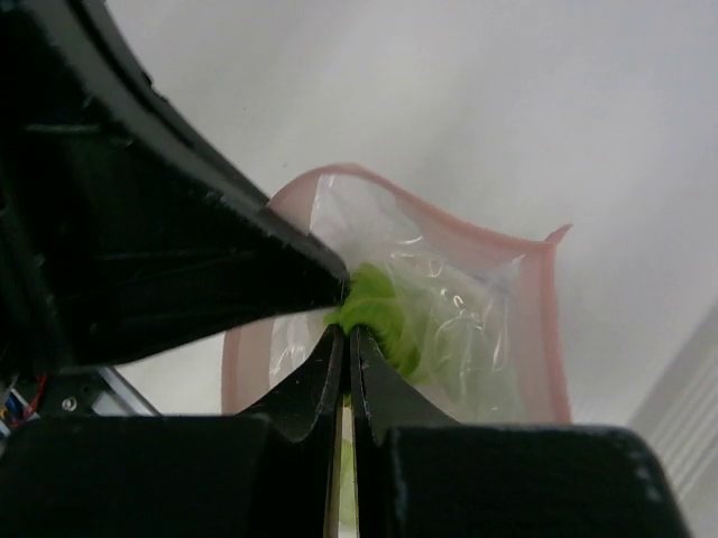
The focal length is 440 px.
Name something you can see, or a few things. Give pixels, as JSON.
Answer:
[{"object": "bag", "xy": [450, 324]}]

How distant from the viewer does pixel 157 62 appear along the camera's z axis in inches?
20.17

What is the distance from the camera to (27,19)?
0.071m

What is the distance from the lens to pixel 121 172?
0.309ft

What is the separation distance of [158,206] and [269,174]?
1.181 feet

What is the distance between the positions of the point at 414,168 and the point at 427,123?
47 millimetres

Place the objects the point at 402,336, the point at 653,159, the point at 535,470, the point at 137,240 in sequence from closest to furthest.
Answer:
the point at 535,470 → the point at 137,240 → the point at 402,336 → the point at 653,159

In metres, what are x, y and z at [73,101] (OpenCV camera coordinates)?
(-0.053, -0.032, 0.081)

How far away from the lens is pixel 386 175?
0.419 metres

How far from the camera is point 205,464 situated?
32mm

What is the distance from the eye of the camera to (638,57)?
0.385 metres

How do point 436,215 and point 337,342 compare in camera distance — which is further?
point 436,215

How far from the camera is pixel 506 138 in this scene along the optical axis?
1.308 ft

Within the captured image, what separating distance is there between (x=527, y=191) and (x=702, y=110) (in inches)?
6.11

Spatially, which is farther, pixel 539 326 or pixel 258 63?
pixel 258 63

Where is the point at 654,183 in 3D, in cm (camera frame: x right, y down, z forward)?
(24.7, -7.5, 36.3)

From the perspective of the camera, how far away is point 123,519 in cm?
3.0

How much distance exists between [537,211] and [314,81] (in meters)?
0.261
